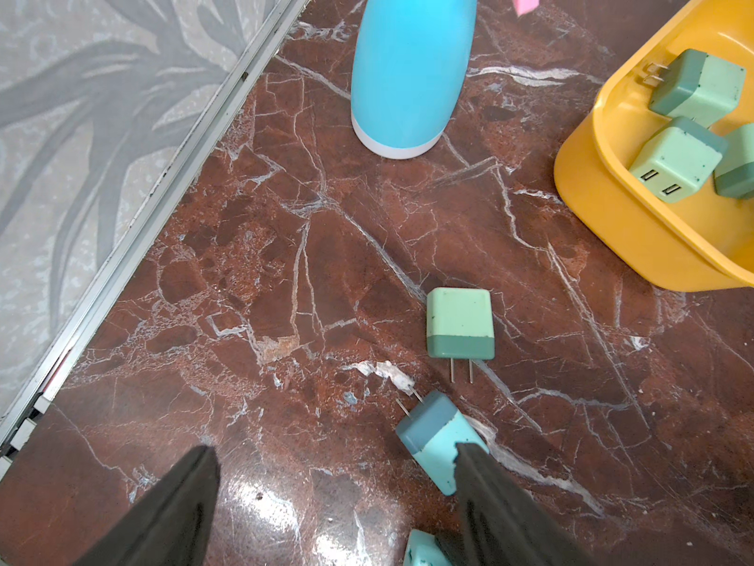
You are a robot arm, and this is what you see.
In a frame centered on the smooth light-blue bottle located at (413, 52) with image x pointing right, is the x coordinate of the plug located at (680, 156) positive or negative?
Positive
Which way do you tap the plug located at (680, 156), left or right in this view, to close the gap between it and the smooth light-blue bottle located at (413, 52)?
Left
